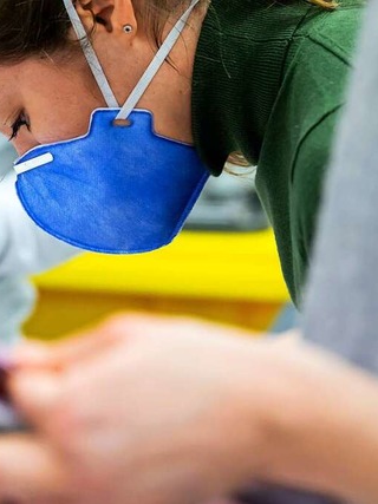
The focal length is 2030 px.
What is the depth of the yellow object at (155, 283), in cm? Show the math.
Opposite edges: (36, 286), (282, 276)
Actual size ≈ 23.6 cm
Size in the image = √((282 − 36)² + (286 − 276)²) = 246 px
Distance from the camera = focal length × actual size ÷ size in the image = 2030 × 23.6 ÷ 246 = 194.7 cm
